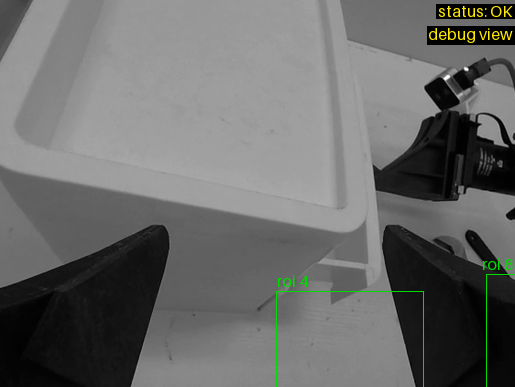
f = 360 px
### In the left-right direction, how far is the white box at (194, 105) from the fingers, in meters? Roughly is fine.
0.05 left

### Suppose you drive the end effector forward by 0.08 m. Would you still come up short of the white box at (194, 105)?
yes

